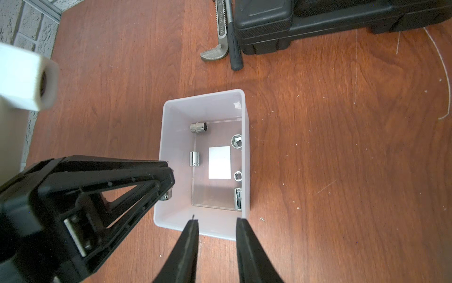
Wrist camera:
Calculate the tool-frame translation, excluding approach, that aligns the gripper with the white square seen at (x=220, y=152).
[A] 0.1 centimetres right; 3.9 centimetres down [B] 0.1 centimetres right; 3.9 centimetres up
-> [A]
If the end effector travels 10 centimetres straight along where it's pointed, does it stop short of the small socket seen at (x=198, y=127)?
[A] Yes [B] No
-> [A]
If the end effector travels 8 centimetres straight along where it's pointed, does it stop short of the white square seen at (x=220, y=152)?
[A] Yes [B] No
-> [A]
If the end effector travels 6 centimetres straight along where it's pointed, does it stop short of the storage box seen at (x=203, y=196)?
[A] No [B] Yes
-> [B]
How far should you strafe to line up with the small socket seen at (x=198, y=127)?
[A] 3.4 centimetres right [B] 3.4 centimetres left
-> [B]
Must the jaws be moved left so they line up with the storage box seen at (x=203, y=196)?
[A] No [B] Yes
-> [B]
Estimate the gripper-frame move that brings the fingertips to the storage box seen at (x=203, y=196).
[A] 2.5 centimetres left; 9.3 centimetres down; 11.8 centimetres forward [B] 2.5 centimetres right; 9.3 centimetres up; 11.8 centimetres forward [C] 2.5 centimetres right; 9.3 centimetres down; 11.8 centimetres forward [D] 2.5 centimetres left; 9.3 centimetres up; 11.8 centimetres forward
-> [A]
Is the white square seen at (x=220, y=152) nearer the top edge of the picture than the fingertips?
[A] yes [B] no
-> [A]
